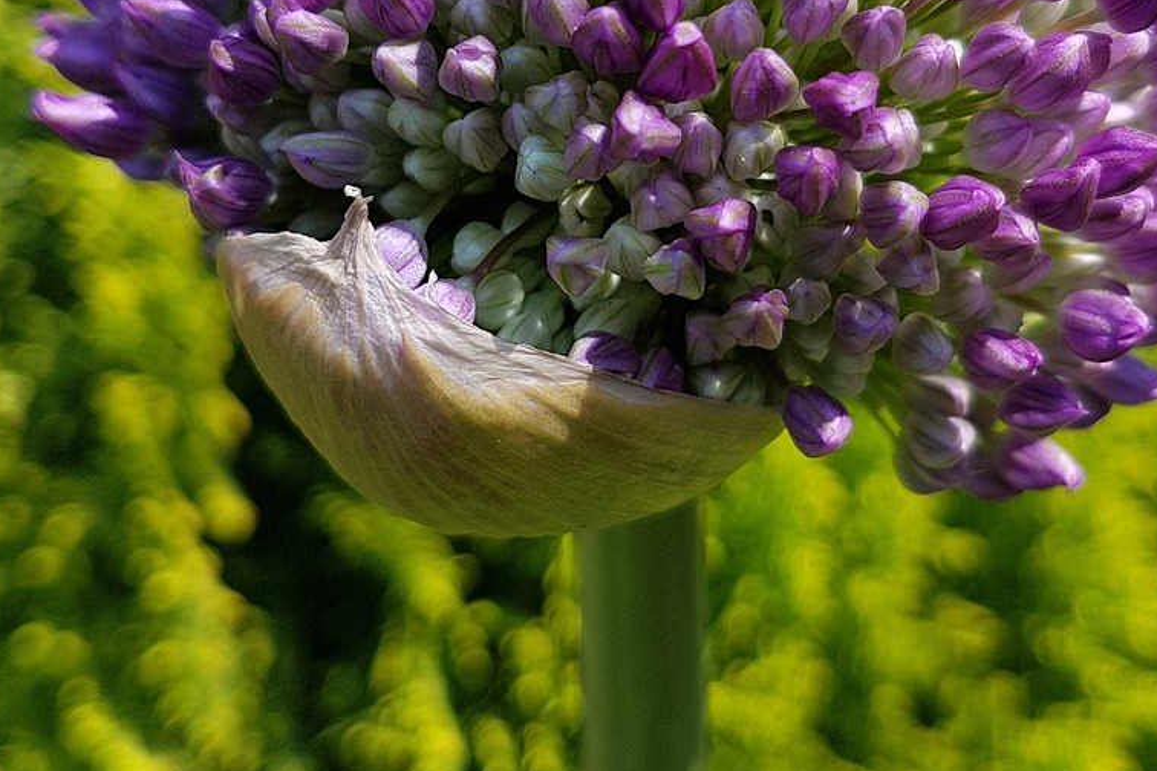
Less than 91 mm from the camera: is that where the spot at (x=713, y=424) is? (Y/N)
N.
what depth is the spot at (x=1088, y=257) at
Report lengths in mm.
About 131 mm from the camera.
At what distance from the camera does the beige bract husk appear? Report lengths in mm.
The camera is 111 mm from the beige bract husk.
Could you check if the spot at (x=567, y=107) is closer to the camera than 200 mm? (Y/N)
Y.
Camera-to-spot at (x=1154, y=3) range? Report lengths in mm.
Somewhere near 123 mm.
